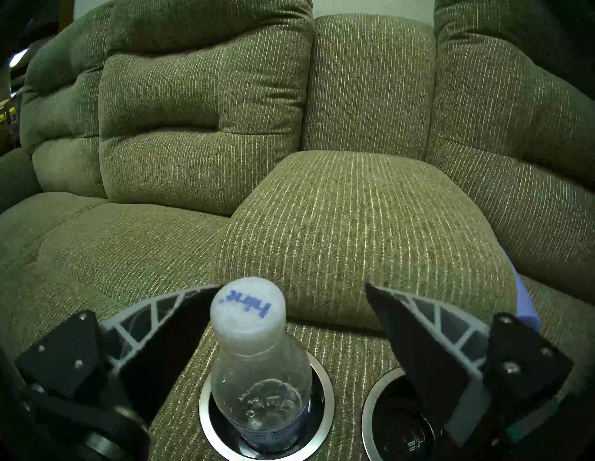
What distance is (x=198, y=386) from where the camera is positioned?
0.568 feet

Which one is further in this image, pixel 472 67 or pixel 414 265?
pixel 472 67

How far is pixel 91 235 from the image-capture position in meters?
0.421

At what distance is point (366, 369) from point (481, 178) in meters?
0.402

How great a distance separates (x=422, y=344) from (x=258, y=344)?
6.4cm

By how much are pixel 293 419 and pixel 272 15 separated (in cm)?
60.8

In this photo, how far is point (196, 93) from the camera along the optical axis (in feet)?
1.499

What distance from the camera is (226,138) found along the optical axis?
472 millimetres

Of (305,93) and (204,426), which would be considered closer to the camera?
(204,426)

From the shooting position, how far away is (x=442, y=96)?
42.4 cm

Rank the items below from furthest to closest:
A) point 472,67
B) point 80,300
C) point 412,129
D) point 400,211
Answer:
1. point 412,129
2. point 472,67
3. point 80,300
4. point 400,211

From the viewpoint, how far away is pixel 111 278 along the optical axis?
0.329 m

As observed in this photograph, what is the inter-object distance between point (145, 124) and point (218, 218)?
0.313 meters

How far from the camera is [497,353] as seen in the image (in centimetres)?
4.7

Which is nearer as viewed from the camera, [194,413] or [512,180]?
[194,413]

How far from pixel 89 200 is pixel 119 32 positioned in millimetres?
495

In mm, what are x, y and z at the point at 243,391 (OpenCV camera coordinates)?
(-27, 88, 110)

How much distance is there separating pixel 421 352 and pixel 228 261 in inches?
7.33

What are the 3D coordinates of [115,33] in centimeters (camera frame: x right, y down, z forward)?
(-47.2, -50.8, 43.6)

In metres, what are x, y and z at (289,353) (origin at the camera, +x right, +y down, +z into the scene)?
(-0.002, 0.066, 0.113)

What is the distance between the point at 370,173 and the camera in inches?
12.43

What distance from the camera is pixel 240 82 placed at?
43.2 centimetres

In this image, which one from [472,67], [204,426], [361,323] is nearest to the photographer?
[204,426]
